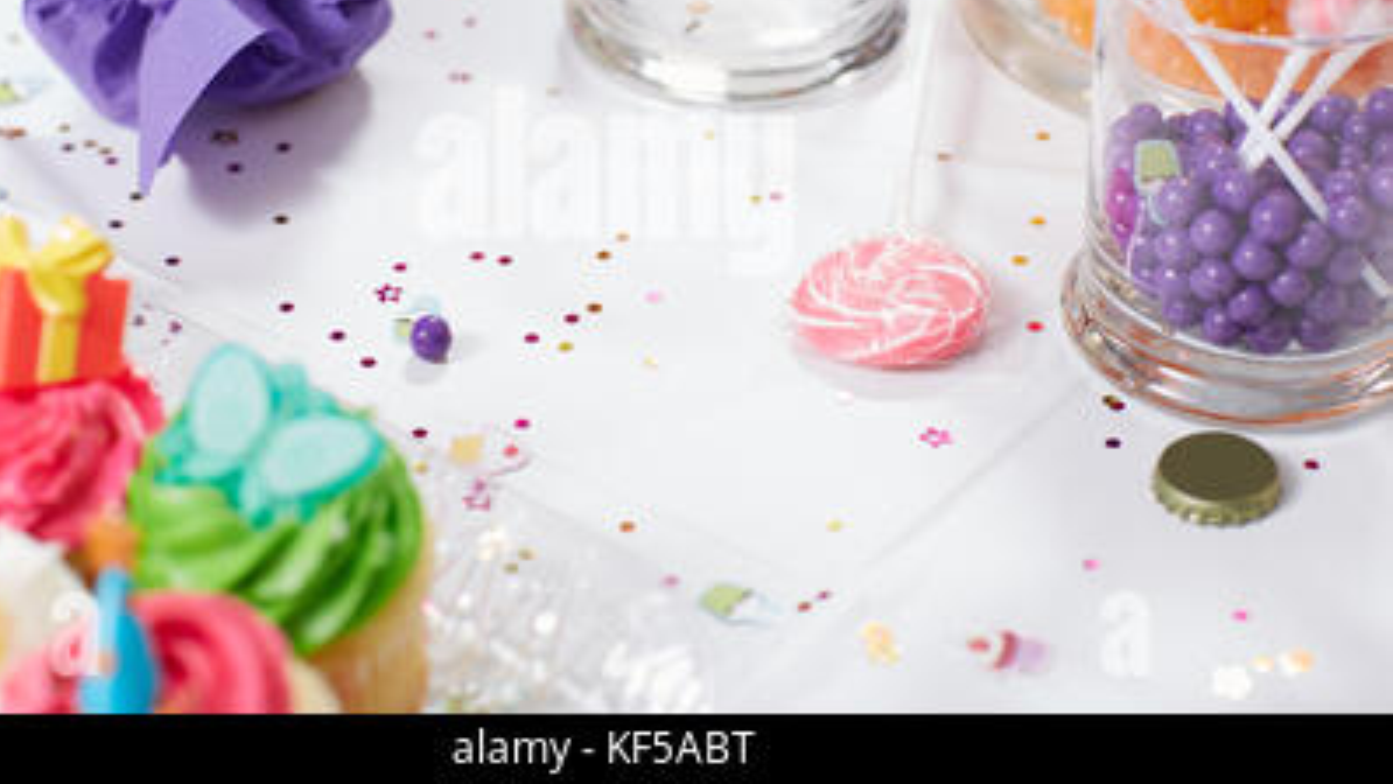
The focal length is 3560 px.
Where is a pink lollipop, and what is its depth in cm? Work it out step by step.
Location: (894, 281)
Edges: (876, 365), (932, 29)
Size in pixels = sqrt((932 - 876)^2 + (365 - 29)^2) = 341 px
Actual size ≈ 8.8 cm
Distance = focal length * actual size / size in pixels = 3560 * 8.8 / 341 = 91.9 cm
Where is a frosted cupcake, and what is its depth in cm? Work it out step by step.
Location: (292, 526)
Edges: (187, 400), (425, 691)
Size in pixels = sqrt((425 - 187)^2 + (691 - 400)^2) = 376 px
Actual size ≈ 8.2 cm
Distance = focal length * actual size / size in pixels = 3560 * 8.2 / 376 = 77.6 cm
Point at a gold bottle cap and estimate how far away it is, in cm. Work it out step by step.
Location: (1216, 481)
Edges: (1153, 474), (1282, 484)
Size in pixels = sqrt((1282 - 1153)^2 + (484 - 474)^2) = 129 px
Actual size ≈ 3.2 cm
Distance = focal length * actual size / size in pixels = 3560 * 3.2 / 129 = 88.3 cm
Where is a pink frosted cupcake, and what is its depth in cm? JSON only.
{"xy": [19, 393], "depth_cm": 81.3}
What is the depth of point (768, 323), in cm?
93.0
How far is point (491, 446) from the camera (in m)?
0.89
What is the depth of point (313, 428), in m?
0.78
